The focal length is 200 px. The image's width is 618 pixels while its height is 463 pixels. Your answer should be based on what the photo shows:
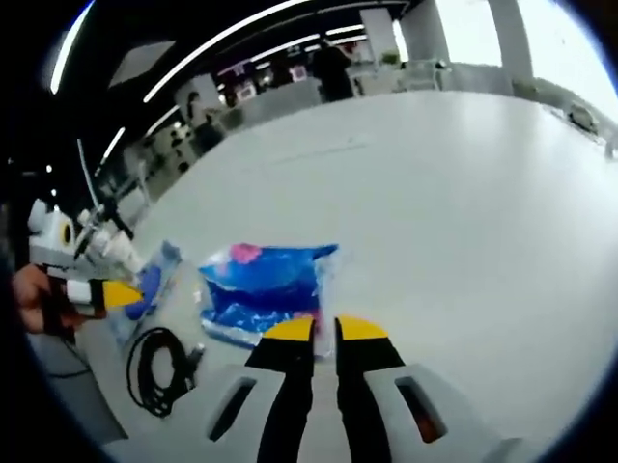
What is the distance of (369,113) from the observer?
0.528 m

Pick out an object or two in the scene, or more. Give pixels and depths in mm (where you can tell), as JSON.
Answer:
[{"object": "blue-oval packet", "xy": [145, 289]}, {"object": "blue tissue pack", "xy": [265, 289], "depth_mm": 156}, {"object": "black cable", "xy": [160, 370]}]

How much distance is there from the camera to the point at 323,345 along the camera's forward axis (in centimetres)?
13.1

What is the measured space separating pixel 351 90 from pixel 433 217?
9.254 feet

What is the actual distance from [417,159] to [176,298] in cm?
39.3

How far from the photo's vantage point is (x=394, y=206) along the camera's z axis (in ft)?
0.706

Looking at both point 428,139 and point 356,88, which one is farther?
point 356,88

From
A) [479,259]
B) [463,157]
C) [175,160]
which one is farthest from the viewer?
[175,160]

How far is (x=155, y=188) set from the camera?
3308mm

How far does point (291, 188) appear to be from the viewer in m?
0.310

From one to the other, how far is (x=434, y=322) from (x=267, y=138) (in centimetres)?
67.3

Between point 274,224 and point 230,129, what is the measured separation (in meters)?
2.829

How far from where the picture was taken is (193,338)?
6.29 inches

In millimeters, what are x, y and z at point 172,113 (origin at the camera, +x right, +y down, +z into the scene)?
(-2882, -2253, 2819)

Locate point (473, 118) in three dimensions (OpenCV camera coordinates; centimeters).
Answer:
(40.0, -28.0, 35.4)

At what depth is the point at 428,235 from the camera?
0.173 meters

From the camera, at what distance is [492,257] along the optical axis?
5.14 inches

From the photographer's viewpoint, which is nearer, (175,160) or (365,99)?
(365,99)
